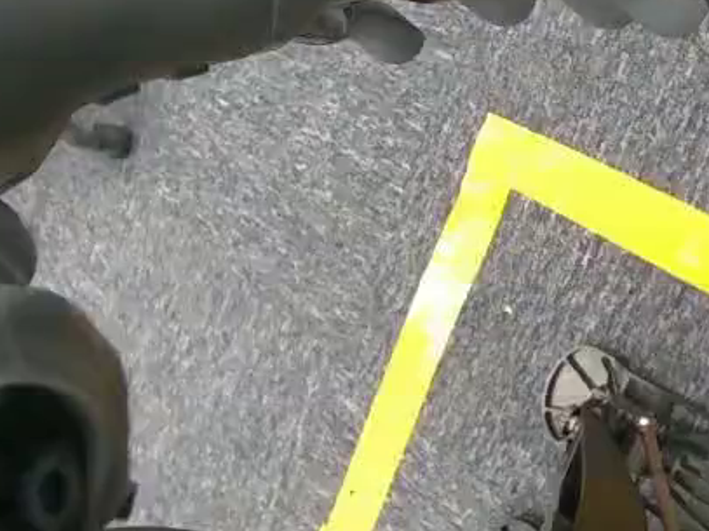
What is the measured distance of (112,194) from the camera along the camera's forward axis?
1.151 m

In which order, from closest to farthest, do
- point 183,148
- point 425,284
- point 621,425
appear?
point 621,425, point 425,284, point 183,148

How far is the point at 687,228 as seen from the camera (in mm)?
562

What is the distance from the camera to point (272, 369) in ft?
3.046

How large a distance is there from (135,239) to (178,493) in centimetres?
34.8

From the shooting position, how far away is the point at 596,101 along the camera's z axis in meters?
0.617

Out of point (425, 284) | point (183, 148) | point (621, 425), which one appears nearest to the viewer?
point (621, 425)

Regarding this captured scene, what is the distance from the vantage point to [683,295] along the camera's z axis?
0.565 meters

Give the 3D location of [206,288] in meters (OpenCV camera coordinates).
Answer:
(-0.180, 0.027, 1.009)

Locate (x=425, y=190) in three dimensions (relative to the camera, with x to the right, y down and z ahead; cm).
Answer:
(7.4, -7.6, 75.6)

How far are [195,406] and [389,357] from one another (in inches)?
13.54

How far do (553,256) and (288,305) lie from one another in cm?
35.9

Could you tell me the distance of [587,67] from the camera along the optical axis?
62.2 centimetres

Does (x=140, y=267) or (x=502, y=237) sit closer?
(x=502, y=237)

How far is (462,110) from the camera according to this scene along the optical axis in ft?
2.359

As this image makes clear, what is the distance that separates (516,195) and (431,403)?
9.05 inches

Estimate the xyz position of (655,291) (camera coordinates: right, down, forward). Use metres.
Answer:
(0.247, 0.022, 0.582)

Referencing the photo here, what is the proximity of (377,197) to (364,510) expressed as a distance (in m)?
0.338

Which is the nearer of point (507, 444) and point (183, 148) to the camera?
point (507, 444)

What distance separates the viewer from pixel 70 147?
48.13 inches

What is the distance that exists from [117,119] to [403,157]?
0.530m

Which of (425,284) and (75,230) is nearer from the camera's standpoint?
(425,284)

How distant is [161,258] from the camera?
42.24 inches
